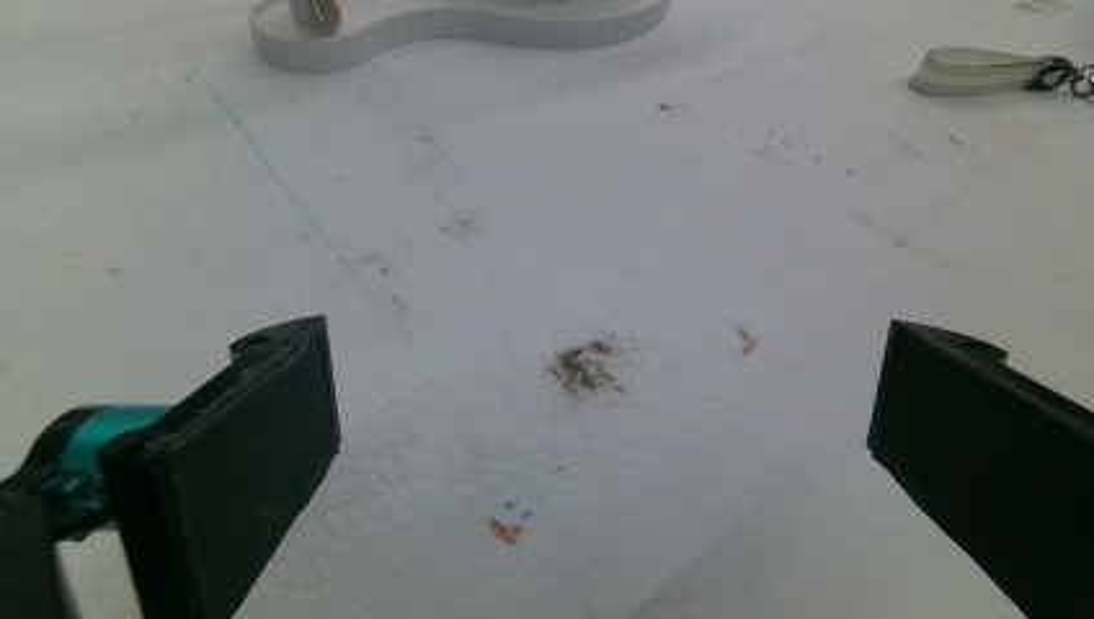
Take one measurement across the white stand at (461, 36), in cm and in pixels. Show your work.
True size ≈ 19.4 cm
Opposite edges: (254, 36), (636, 36)
Size in pixels = 636 − 254 = 382 px
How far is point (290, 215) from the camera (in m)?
0.21
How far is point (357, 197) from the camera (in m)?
0.21
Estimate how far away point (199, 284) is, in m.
0.18
